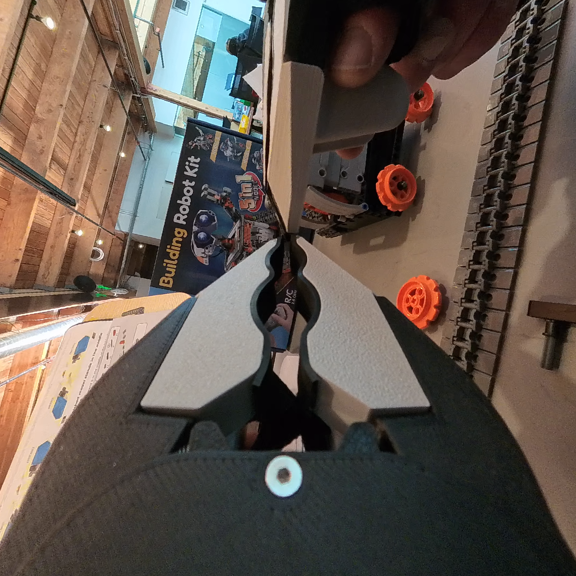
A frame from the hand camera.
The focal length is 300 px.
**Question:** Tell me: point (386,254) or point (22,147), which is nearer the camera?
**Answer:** point (386,254)

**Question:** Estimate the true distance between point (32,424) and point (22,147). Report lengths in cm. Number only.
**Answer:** 502.0

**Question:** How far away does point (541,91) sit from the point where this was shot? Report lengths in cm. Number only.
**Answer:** 16.5

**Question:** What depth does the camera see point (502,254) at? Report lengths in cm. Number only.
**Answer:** 17.2

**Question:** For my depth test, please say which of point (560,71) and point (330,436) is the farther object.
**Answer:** point (560,71)

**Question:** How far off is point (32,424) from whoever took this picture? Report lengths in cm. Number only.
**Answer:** 41.3

